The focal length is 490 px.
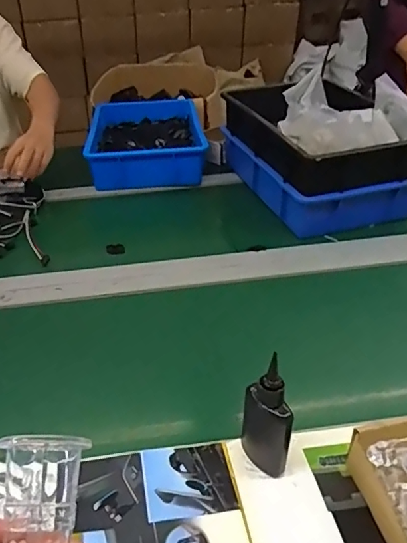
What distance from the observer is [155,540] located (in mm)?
449

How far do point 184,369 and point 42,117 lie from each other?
66.2 centimetres

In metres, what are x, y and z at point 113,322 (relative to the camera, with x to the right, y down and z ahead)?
(-0.150, 0.084, 0.797)

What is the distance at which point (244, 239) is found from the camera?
1.180 meters

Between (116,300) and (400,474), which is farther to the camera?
(116,300)

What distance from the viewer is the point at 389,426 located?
503mm

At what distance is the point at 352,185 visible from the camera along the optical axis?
0.910 meters

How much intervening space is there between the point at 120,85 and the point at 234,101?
2.696 feet

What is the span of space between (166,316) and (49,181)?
48.0 cm

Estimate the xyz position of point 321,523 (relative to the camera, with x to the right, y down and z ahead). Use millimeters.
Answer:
(111, 239, 473)

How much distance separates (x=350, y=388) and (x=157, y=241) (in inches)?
21.70

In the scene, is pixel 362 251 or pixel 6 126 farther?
pixel 6 126

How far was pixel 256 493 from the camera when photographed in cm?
49.3

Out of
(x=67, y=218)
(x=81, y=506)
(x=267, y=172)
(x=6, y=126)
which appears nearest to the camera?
(x=81, y=506)

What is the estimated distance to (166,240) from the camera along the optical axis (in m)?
1.196

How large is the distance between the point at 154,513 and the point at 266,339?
1.500 feet

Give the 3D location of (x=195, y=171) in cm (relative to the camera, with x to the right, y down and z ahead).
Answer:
(-2.1, -22.4, 109.5)

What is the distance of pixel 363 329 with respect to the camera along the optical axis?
0.897 m

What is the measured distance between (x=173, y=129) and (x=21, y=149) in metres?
0.468

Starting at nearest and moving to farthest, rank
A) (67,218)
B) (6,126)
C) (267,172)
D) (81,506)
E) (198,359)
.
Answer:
(81,506) < (198,359) < (267,172) < (67,218) < (6,126)

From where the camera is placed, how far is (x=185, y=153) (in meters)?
1.066

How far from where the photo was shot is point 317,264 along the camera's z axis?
2.787 ft

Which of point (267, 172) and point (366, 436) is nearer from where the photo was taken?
point (366, 436)
